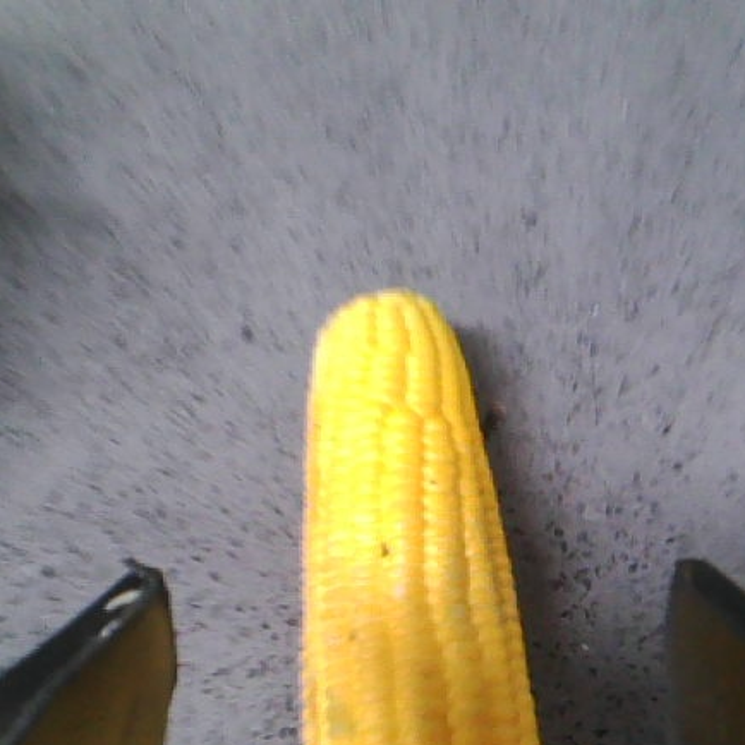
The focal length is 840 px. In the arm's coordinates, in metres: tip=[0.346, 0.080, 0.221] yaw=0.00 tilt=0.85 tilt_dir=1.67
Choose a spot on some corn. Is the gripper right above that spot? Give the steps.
Corn: pixel (419, 716)
Spot straight below the gripper: (453, 685)
Error right in the picture: about -0.007 m
Error up in the picture: about -0.005 m
Picture right, in the arm's axes = (cos(yaw), sin(yaw)) = (cos(0.00), sin(0.00)) = (1.000, 0.000)
Picture up, in the arm's axes = (-sin(yaw), cos(yaw)) = (0.000, 1.000)
Move = error right * picture right + error up * picture up = -0.007 * (1.000, 0.000) + (-0.005) * (0.000, 1.000) = (-0.007, -0.005) m
New position = tip + move = (0.346, 0.080) + (-0.007, -0.005) = (0.339, 0.075) m
Length of the move = sqrt((-0.007)^2 + (-0.005)^2) = 0.009 m
Lined up (within 0.02 m)? 0.009 < 0.02, so yes
